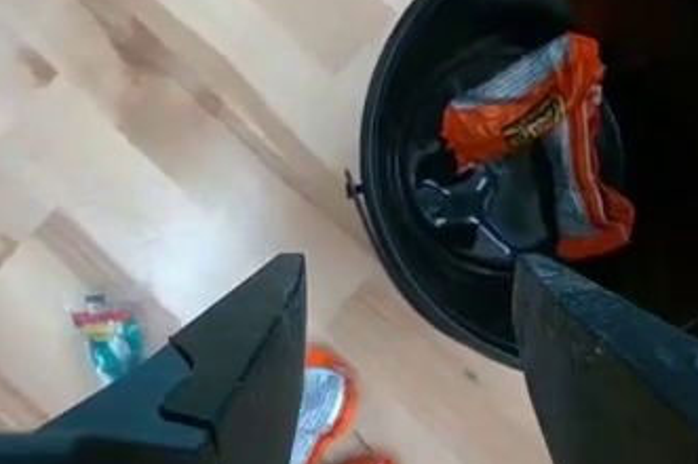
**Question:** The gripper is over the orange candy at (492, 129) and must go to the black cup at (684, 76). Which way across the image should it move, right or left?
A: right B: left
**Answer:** A

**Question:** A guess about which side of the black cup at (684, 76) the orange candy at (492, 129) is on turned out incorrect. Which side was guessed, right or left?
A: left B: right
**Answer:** B

